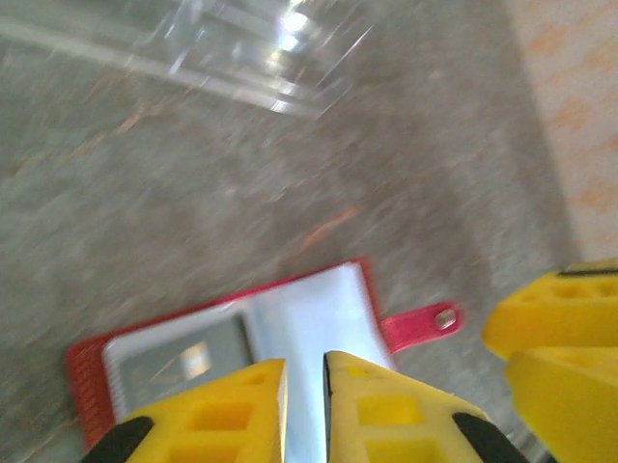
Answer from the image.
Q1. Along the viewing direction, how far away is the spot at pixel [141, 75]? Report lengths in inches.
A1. Looks like 6.6 inches.

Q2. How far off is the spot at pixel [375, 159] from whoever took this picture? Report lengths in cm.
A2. It's about 27.3 centimetres away.

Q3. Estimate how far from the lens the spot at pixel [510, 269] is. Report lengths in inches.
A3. That's 15.2 inches.

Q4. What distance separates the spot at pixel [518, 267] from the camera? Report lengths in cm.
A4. Somewhere near 40.2 centimetres.

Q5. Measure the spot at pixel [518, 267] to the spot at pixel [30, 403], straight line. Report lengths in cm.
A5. Roughly 42.4 centimetres.

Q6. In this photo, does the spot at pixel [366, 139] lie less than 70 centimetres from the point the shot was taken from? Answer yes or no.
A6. Yes

